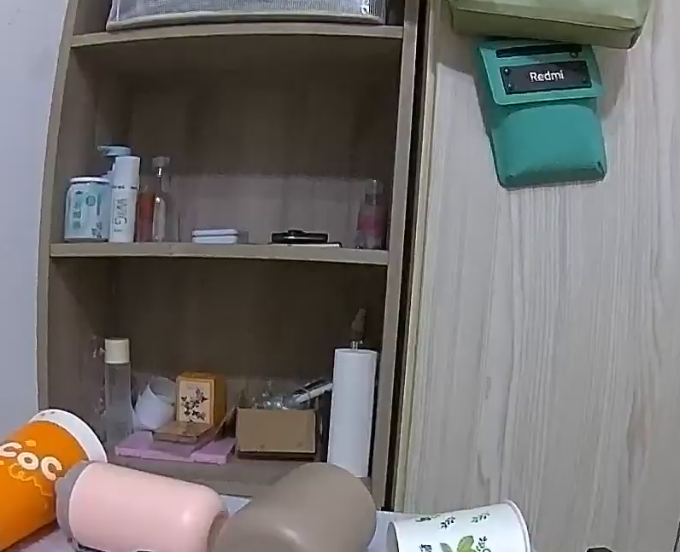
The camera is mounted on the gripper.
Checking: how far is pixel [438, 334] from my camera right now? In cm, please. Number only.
75.5
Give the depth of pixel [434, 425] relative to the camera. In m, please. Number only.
0.754
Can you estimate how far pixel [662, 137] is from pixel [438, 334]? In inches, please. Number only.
15.5
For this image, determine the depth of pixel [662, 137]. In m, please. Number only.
0.741
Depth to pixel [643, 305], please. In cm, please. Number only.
74.2
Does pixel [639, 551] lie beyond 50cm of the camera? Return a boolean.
true
